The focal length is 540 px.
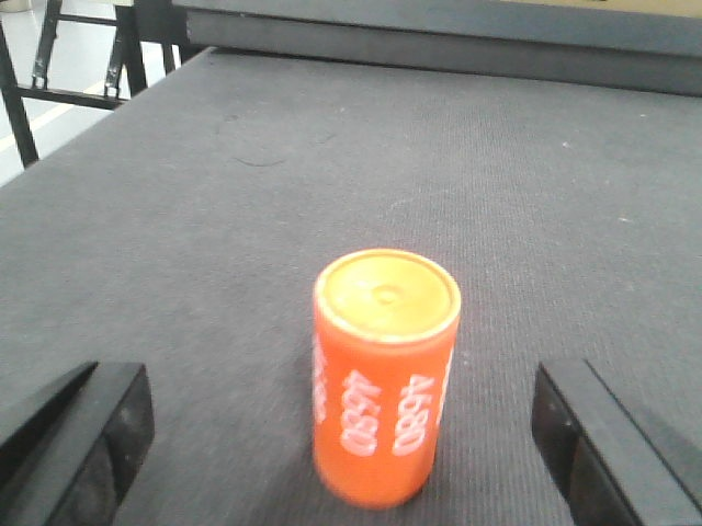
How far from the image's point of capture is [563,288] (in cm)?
30.3

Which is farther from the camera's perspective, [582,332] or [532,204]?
[532,204]

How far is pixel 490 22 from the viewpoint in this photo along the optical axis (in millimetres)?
564

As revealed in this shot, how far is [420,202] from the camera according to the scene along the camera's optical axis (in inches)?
14.52

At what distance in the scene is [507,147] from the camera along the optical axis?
452 millimetres

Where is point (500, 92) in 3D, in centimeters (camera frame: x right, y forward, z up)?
(16.2, 55.4, 15.1)

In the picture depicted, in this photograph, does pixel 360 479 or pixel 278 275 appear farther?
pixel 278 275

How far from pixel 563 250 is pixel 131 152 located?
306mm

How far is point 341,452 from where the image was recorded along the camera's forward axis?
182 millimetres

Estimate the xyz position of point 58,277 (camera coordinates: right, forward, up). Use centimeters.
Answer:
(-14.6, 28.2, -1.9)

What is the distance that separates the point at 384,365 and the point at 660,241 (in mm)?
275

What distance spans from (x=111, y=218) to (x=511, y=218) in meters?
0.253

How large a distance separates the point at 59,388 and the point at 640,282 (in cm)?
30.8

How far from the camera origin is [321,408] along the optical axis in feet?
0.600

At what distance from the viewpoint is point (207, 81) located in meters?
0.530

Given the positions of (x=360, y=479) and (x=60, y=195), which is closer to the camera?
(x=360, y=479)

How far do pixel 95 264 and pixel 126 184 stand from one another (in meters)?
0.088

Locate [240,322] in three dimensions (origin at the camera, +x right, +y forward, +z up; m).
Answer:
(-0.048, 0.261, -0.040)

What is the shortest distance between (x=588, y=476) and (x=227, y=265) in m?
0.238

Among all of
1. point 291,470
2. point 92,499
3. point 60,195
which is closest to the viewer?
point 92,499

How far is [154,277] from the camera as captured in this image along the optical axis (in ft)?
0.936

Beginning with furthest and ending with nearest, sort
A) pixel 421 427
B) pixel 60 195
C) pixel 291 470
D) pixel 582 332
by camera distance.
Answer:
pixel 60 195 > pixel 582 332 > pixel 291 470 > pixel 421 427

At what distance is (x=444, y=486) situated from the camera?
201mm
